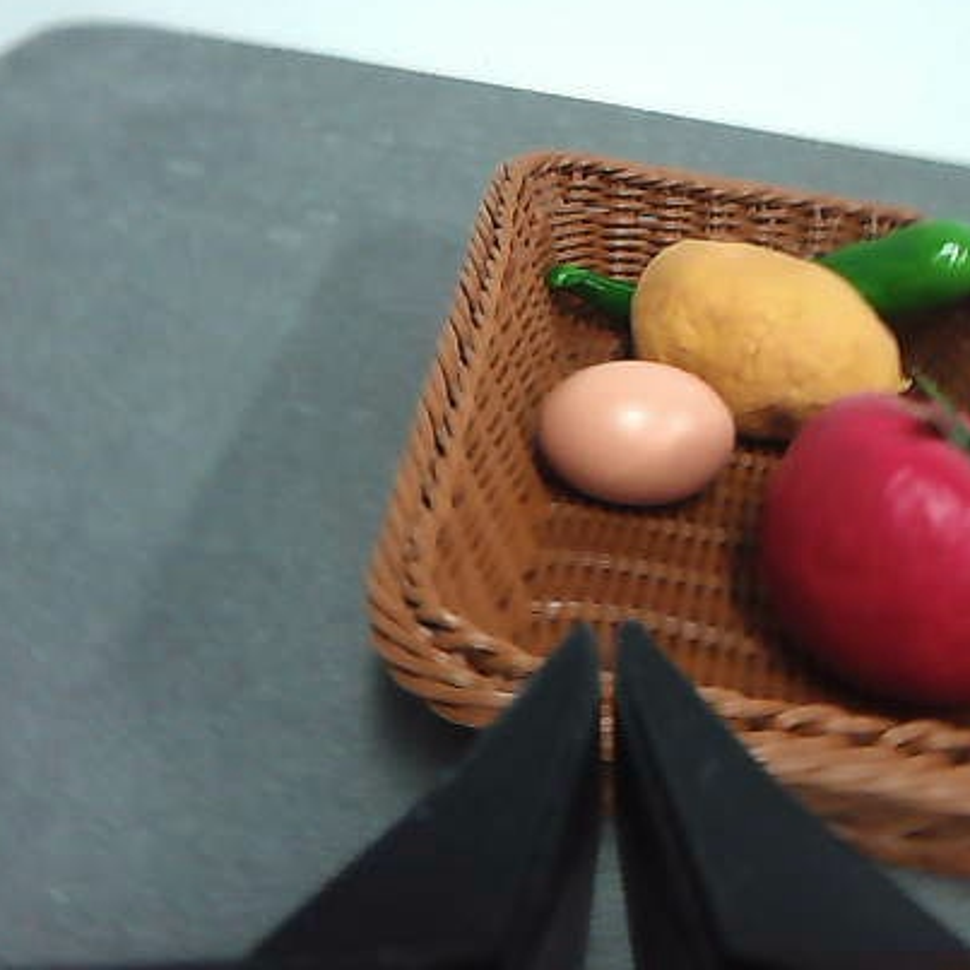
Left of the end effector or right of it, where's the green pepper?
right
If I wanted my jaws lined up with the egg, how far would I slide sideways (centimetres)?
right 0.6
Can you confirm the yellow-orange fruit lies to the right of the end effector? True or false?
true
